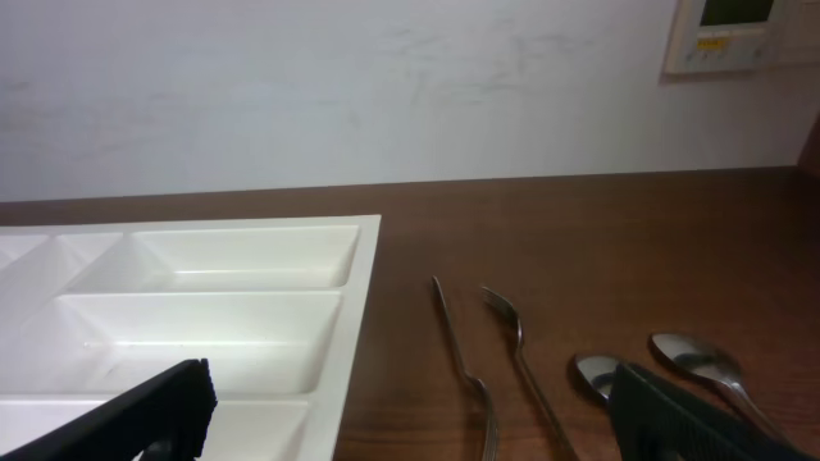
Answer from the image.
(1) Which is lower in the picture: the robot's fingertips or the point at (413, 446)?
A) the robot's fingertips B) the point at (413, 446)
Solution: B) the point at (413, 446)
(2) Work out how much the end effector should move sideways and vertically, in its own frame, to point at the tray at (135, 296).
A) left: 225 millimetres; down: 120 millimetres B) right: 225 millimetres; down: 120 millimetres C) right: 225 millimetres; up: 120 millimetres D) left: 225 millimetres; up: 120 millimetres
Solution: A) left: 225 millimetres; down: 120 millimetres
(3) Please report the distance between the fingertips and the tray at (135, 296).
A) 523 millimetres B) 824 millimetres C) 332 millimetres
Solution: C) 332 millimetres
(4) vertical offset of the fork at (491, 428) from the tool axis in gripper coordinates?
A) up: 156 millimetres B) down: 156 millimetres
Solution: B) down: 156 millimetres
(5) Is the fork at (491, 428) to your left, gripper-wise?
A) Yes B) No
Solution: B) No
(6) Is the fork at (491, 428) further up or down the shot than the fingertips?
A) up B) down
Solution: B) down
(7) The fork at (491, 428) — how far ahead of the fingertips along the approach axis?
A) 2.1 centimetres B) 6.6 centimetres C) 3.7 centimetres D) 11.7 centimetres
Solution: D) 11.7 centimetres
